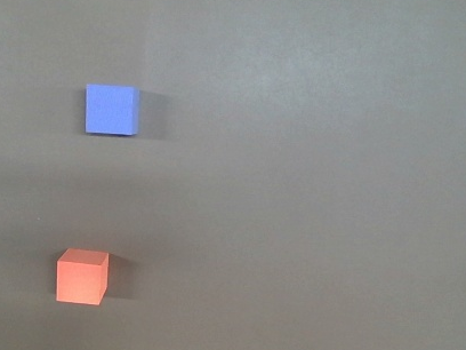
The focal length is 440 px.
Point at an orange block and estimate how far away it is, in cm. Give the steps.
Location: (81, 267)
Edges: (79, 302), (84, 250)
Size in pixels = √((84 - 79)² + (302 - 250)²) = 52 px
Actual size ≈ 7.7 cm
Depth = focal length · actual size / size in pixels = 440 · 7.7 / 52 = 65.2 cm
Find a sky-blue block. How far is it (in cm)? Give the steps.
Location: (112, 105)
Edges: (87, 108), (139, 110)
Size in pixels = √((139 - 87)² + (110 - 108)²) = 52 px
Actual size ≈ 6.5 cm
Depth = focal length · actual size / size in pixels = 440 · 6.5 / 52 = 55.0 cm
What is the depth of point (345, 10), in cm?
57.9
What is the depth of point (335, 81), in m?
0.602
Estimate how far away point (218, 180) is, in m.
0.640
